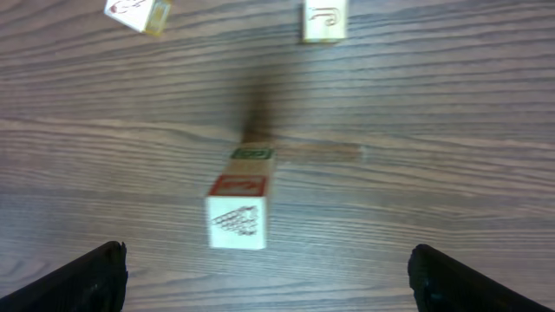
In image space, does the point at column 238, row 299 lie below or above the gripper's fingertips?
below
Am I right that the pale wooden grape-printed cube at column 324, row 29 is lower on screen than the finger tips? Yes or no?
no
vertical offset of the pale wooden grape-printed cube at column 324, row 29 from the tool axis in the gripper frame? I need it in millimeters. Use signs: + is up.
70
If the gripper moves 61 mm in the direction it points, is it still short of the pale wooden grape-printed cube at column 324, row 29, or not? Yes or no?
yes
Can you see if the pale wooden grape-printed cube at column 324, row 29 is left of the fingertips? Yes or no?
no
